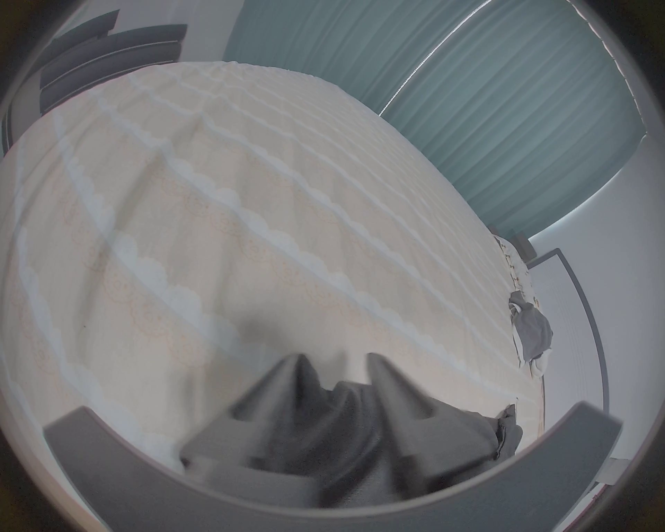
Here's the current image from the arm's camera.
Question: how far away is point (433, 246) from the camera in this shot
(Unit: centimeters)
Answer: From the viewpoint of this photo, point (433, 246) is 28.1 cm away.

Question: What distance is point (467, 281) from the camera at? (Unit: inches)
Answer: Along the camera's viewing axis, point (467, 281) is 12.1 in out.

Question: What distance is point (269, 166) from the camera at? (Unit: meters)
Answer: The distance from the camera to point (269, 166) is 0.166 m.

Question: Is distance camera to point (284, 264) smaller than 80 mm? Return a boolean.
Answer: False

